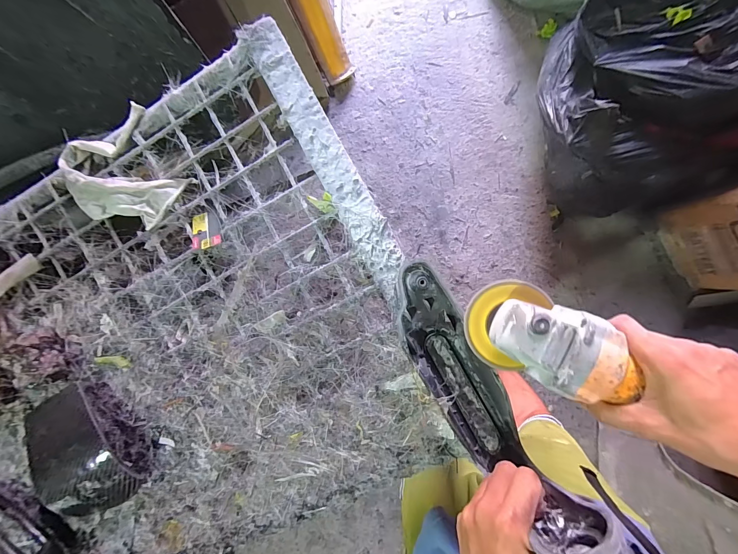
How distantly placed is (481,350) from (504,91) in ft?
4.07

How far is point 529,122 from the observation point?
4.037 feet

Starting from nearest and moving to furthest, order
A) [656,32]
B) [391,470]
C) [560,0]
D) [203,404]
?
[391,470]
[203,404]
[656,32]
[560,0]

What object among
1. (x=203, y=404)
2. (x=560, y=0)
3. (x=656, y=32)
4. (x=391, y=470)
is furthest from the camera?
(x=560, y=0)

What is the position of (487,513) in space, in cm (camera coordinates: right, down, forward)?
(9.0, 17.9, 25.1)

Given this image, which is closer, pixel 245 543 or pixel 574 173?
pixel 245 543

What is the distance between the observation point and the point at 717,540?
844mm

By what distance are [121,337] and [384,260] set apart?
415 mm

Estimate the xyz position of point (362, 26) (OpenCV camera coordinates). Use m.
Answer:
(-0.026, -0.965, 1.280)

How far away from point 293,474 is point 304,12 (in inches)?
49.19

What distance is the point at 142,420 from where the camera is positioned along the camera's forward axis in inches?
19.36

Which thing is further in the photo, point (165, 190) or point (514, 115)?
point (514, 115)

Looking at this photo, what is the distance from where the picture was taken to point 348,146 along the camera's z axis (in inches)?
50.27

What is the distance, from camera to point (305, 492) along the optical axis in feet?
1.50

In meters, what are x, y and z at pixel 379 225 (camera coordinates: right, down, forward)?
(0.013, -0.065, 0.419)

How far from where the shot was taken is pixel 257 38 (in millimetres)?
428

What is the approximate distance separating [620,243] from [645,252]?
87 millimetres

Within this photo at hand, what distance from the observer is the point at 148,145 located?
476 mm

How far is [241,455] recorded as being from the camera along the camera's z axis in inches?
18.78

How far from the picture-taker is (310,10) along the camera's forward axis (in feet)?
3.42

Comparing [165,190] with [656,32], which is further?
[656,32]

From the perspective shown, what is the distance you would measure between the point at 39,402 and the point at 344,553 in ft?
4.05

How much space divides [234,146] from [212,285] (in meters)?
0.20
